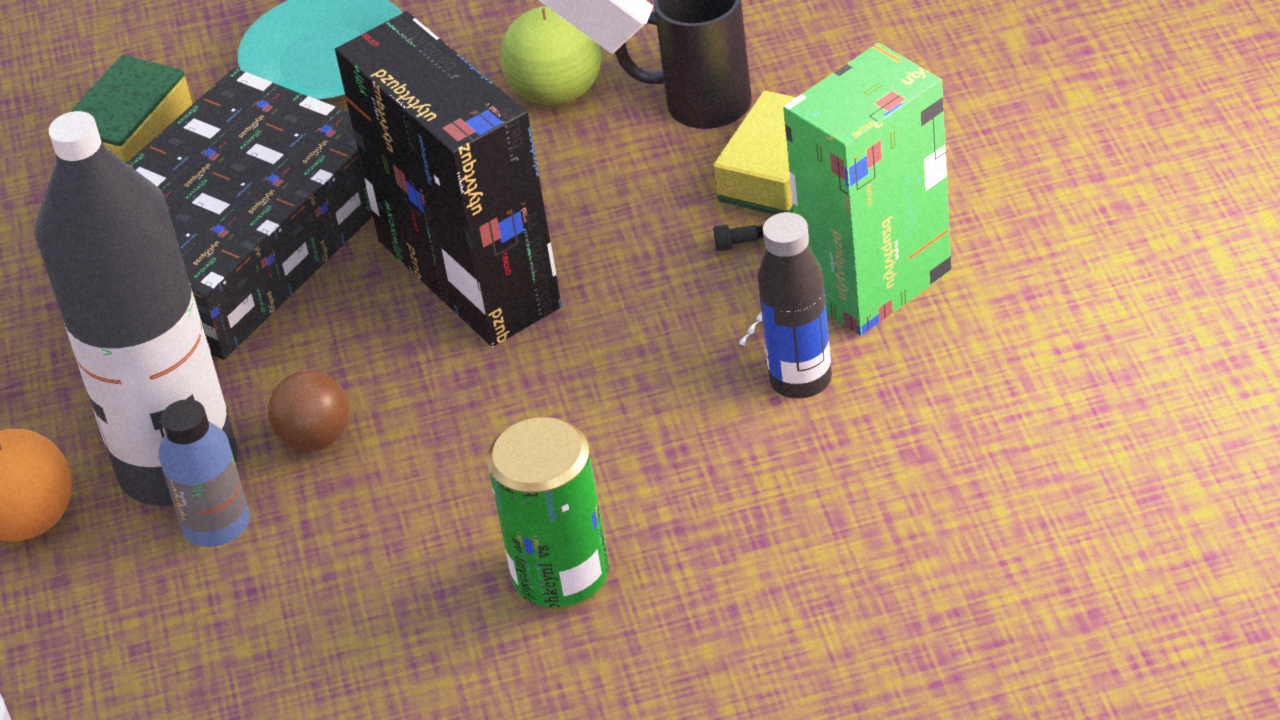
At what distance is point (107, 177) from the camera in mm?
1956

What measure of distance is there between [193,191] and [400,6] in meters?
0.325

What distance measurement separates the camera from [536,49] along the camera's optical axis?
7.689ft

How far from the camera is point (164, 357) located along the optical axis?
2037mm

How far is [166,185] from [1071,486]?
71.6 cm

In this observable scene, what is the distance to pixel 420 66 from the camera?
214.5 cm

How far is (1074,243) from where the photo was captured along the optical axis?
2.217 m

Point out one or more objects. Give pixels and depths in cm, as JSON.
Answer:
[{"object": "ball", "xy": [308, 411], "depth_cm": 211.1}, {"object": "sponge", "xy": [135, 103], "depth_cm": 239.5}]

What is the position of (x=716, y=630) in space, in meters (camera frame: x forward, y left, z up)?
(1.992, -0.050, -0.177)

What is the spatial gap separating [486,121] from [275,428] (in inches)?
10.29

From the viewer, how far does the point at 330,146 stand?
228.3 cm

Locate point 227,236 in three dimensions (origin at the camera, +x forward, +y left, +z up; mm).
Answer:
(2223, 302, 90)

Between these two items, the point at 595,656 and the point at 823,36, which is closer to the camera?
the point at 595,656

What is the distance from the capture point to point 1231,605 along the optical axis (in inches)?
77.15

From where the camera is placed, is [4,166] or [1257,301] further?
[4,166]

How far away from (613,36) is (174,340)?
375mm

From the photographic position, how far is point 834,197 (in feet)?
6.874

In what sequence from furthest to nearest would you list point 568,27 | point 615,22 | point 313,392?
point 568,27 → point 313,392 → point 615,22
